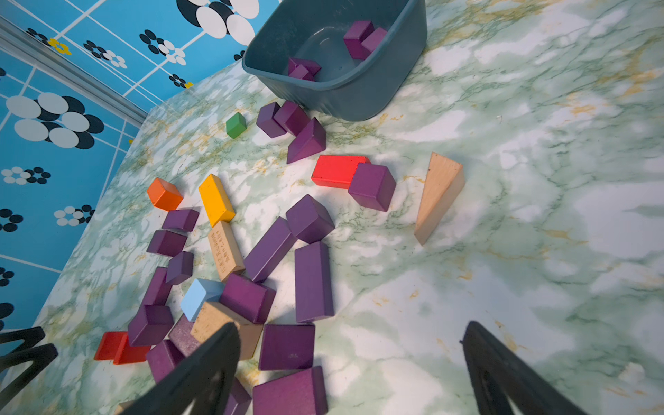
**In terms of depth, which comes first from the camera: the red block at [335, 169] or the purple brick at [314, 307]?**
the purple brick

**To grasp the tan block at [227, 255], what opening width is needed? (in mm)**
31 millimetres

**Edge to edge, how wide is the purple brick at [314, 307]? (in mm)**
32 millimetres

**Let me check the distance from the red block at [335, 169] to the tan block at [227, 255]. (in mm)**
152 millimetres

